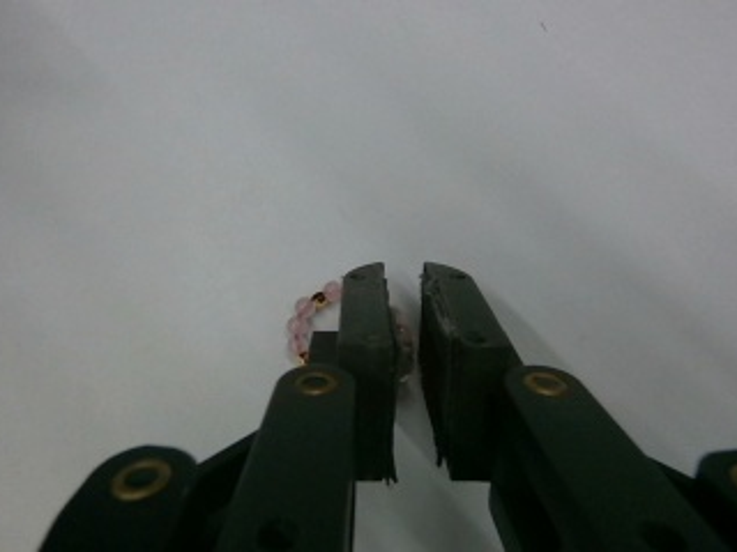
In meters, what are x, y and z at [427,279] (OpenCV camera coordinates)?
(0.011, 0.001, 0.092)

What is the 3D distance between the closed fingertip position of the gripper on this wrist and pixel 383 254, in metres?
0.014

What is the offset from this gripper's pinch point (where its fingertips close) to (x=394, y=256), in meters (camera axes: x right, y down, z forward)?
(-0.001, -0.011, 0.006)

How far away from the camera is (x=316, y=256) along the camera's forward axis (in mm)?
120

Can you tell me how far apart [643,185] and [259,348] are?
0.098 m

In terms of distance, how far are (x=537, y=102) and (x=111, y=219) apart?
113 millimetres

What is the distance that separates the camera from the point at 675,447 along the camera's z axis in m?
0.102

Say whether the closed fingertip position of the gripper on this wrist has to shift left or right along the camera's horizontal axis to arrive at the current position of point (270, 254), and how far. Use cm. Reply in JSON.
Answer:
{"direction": "left", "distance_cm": 3.1}

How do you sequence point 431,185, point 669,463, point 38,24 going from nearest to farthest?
point 669,463
point 431,185
point 38,24

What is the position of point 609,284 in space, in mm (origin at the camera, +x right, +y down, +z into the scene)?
(54, 2, 113)

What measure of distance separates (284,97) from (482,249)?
0.219 feet

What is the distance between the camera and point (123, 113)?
0.451 ft

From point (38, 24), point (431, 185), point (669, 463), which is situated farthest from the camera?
point (38, 24)

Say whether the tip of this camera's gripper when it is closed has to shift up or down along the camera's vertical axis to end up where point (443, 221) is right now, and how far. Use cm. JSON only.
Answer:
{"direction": "up", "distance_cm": 1.9}

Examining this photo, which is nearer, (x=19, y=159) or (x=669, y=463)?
(x=669, y=463)

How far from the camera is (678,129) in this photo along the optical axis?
0.401 feet

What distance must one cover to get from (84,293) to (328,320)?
0.205ft

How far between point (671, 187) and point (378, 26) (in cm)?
8.6

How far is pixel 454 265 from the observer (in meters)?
0.117

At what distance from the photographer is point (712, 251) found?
0.113 meters

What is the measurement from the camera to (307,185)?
0.414 ft

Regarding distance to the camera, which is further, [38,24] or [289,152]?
[38,24]

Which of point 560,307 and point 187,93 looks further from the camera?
point 187,93

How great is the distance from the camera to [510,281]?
0.115 m

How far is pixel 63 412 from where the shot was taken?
0.114 metres

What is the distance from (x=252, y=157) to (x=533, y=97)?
74mm

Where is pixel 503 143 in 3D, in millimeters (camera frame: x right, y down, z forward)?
(34, -33, 125)
